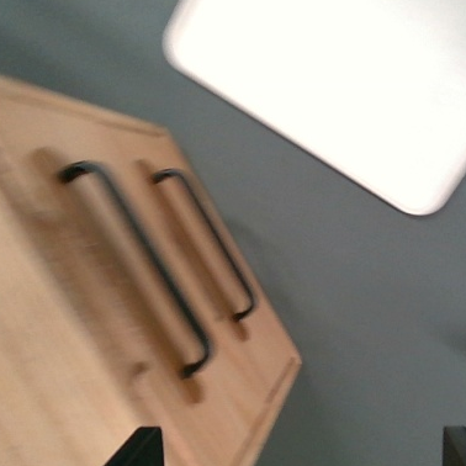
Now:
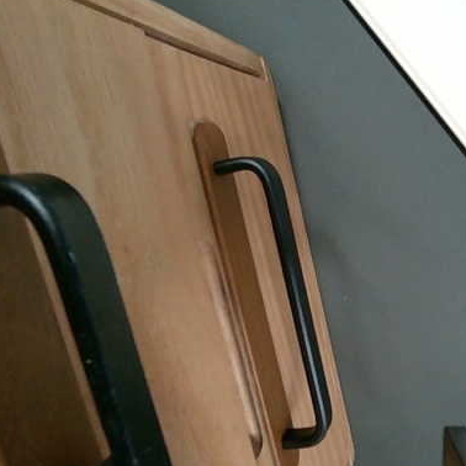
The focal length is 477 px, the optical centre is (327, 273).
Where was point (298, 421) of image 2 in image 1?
[243, 311]
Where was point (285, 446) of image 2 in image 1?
[237, 319]
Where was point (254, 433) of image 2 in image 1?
[214, 304]
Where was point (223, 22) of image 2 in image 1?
[133, 114]
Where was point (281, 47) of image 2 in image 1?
[172, 117]
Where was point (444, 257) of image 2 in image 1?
[306, 207]
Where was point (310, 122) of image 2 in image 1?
[203, 155]
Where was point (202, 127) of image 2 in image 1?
[141, 160]
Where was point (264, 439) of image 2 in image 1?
[221, 310]
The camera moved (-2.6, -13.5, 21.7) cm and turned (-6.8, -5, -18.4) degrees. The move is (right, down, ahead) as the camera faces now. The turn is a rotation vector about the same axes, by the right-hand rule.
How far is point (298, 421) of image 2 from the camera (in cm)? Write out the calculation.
Match in image 1: (243, 311)
Lens distortion: small
Corrected for the turn = (243, 311) rotated by (6.8, 5, 18.4) degrees = (286, 234)
Parallax in y = 234 − 421 = -187 px
Pixels from centre = 234 − 273 = -39 px
Depth = (focal length × move down − pixels from centre × move ahead) ÷ parallax = (477 × (-13.5) − (-39) × 21.7) ÷ (-187) = (-6439.5 − (-846.3)) ÷ (-187) = -5593.2 ÷ (-187) = 29.9 cm
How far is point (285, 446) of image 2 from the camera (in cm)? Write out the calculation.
Match in image 1: (237, 319)
Lens distortion: small
Corrected for the turn = (237, 319) rotated by (6.8, 5, 18.4) degrees = (278, 239)
Parallax in y = 239 − 446 = -207 px
Pixels from centre = 239 − 273 = -34 px
Depth = (focal length × move down − pixels from centre × move ahead) ÷ parallax = (477 × (-13.5) − (-34) × 21.7) ÷ (-207) = (-6439.5 − (-737.8)) ÷ (-207) = -5701.7 ÷ (-207) = 27.5 cm
